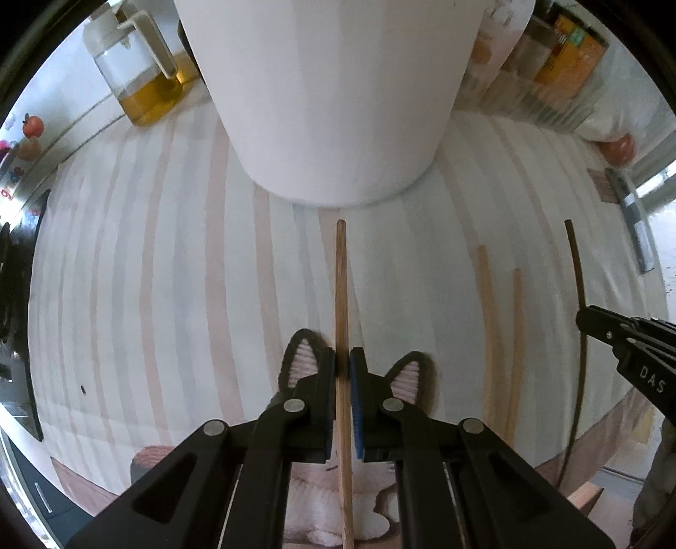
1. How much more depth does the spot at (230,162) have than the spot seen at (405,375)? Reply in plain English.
Close to 31 millimetres.
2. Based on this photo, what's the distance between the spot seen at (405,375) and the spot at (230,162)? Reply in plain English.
Straight line: 205 millimetres.
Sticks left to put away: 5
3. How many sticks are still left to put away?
5 sticks
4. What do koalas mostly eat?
Koalas mostly eat eucalyptus leaves.
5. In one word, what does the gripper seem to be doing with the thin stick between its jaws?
Grasping
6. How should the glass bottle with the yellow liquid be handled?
Keep it upright, using its handle
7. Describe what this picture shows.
A black gripper holds a thin wooden stick over a striped tablecloth, with a large white container ahead and more thin sticks lying to the right.
